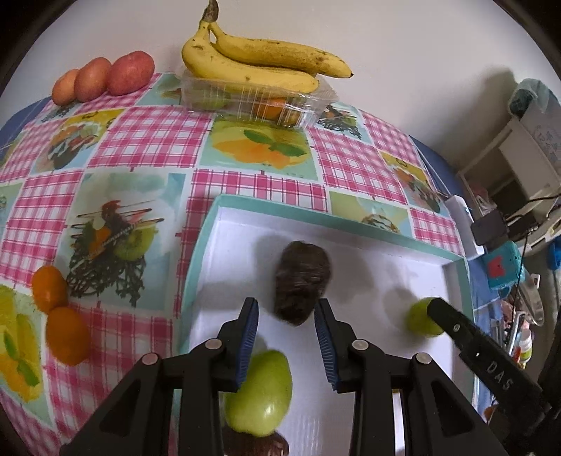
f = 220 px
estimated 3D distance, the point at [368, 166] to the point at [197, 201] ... 208 mm
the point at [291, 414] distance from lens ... 115 mm
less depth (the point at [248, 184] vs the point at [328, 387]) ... the point at [328, 387]
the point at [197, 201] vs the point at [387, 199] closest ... the point at [197, 201]
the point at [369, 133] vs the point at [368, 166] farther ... the point at [369, 133]
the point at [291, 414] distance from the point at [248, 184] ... 182 mm
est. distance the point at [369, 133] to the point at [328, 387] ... 360 mm
